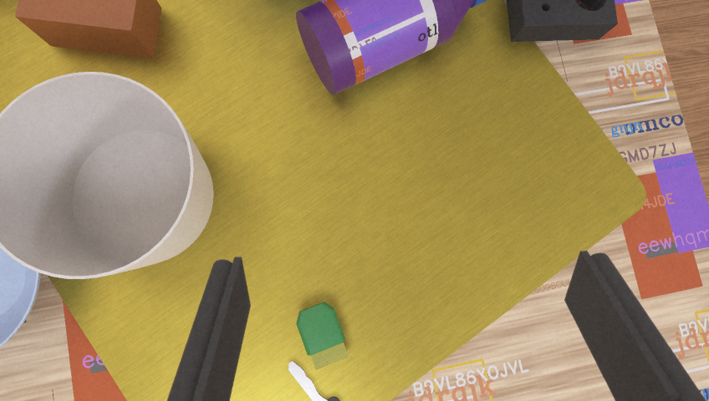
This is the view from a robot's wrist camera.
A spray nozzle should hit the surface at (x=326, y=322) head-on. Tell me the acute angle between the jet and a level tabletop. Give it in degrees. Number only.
90
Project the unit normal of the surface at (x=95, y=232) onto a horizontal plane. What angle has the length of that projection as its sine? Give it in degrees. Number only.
0
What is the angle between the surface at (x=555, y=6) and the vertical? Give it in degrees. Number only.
90
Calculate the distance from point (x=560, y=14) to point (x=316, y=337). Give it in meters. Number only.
0.27
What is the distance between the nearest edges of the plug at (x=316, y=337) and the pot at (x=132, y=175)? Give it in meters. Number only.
0.08
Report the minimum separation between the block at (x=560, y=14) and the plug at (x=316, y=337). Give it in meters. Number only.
0.23
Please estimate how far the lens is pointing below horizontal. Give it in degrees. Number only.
81
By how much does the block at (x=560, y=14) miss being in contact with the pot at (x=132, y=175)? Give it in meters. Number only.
0.23
